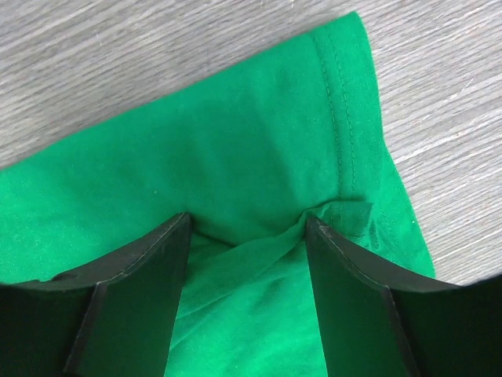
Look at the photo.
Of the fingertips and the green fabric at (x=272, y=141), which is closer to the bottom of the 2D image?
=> the fingertips
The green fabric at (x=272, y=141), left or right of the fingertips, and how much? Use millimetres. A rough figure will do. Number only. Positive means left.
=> -12
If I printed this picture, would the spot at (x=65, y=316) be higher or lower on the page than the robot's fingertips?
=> lower
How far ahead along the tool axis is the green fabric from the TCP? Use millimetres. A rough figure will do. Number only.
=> 28
